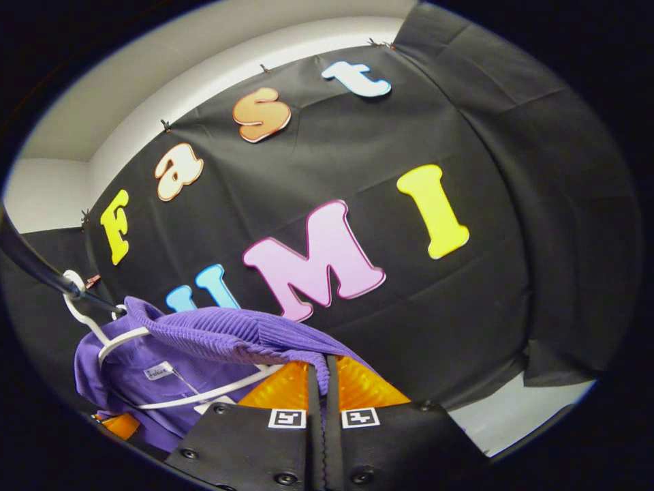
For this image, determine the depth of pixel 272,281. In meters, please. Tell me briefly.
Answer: In this image, the depth of pixel 272,281 is roughly 0.594 meters.
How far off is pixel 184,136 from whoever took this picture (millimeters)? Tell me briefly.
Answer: From the lens, pixel 184,136 is about 627 millimeters away.
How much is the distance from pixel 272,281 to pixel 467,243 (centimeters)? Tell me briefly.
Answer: The distance of pixel 272,281 from pixel 467,243 is about 59.7 centimeters.
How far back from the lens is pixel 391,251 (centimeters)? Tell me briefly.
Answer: The distance between the lens and pixel 391,251 is 57.6 centimeters.
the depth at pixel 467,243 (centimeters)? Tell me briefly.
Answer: Pixel 467,243 appears at a camera distance of 56.5 centimeters.
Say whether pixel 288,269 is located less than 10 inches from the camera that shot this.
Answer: No
